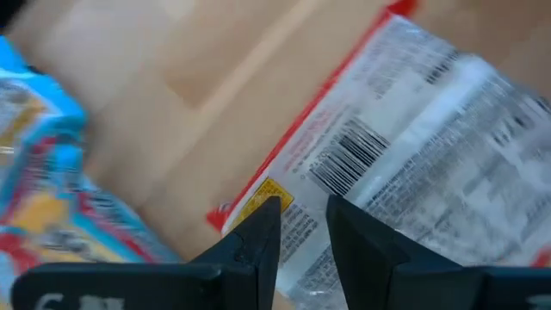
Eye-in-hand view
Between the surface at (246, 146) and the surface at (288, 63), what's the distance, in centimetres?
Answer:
4.6 centimeters
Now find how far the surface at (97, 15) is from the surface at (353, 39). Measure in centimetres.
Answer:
14.5 centimeters
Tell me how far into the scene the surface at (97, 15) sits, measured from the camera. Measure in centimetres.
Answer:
15.9 centimeters
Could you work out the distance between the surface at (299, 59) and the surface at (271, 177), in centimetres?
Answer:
6.0 centimeters
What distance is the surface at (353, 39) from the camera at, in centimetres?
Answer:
13.0 centimeters
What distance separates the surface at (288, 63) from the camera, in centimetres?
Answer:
13.6 centimeters
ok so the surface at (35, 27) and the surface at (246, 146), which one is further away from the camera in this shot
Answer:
the surface at (35, 27)
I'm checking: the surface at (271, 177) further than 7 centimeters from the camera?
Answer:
yes
